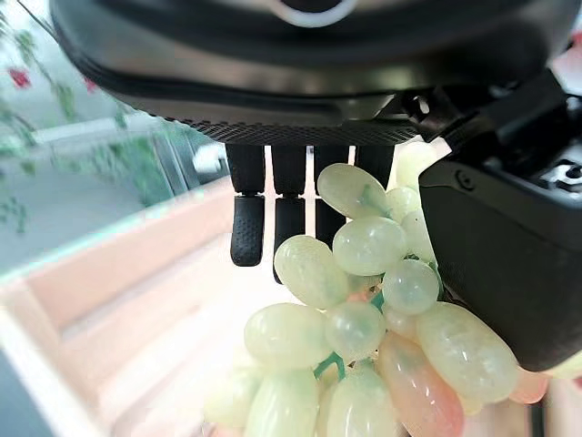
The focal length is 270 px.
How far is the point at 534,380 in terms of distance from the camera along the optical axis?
0.09m

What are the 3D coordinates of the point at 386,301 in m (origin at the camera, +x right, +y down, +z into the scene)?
(0.026, 0.022, 0.086)

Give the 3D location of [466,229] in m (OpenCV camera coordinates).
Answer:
(0.037, 0.000, 0.064)

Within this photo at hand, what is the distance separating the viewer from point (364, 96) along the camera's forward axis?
0.05 meters

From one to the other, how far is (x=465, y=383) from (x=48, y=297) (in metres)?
0.32

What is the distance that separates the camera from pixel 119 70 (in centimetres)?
5.0

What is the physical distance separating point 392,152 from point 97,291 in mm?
302

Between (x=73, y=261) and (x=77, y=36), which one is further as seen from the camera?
(x=73, y=261)

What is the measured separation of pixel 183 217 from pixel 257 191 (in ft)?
0.80

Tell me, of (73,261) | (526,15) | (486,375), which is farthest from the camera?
(73,261)

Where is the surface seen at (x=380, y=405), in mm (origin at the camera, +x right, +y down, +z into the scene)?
(22, 51, 80)

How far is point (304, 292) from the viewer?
0.298 feet

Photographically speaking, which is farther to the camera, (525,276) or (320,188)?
(320,188)

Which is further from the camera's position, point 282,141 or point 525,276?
point 282,141

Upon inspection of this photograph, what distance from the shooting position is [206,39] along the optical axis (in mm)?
43

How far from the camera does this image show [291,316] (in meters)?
0.09

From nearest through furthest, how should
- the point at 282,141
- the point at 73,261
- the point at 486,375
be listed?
the point at 486,375 < the point at 282,141 < the point at 73,261

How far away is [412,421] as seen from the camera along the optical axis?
79 mm

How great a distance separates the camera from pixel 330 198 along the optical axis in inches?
4.18

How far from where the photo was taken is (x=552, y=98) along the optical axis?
0.05 metres

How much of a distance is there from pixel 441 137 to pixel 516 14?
23 millimetres

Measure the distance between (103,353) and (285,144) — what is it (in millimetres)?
305
